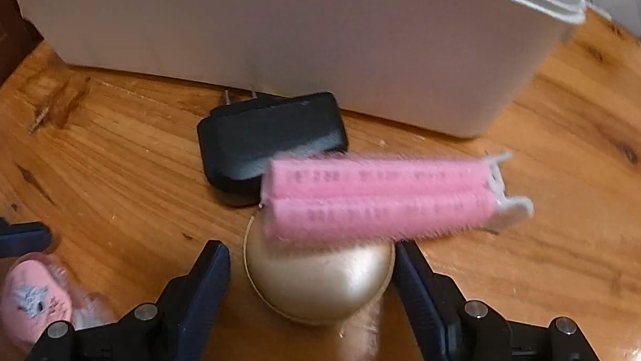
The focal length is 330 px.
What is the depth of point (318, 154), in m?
0.124
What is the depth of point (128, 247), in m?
0.123
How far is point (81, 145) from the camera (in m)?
0.151
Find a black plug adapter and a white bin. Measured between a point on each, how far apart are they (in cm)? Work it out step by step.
Black plug adapter: at (241, 137), depth ≈ 12.3 cm
White bin: at (411, 39), depth ≈ 10.5 cm
Gap in the image plane ≈ 7.0 cm
Depth gap = 12.3 − 10.5 = 1.8 cm
Straight-line distance = √(gap in the image plane² + depth gap²) = √(7.0² + 1.8²) = 7.2 cm
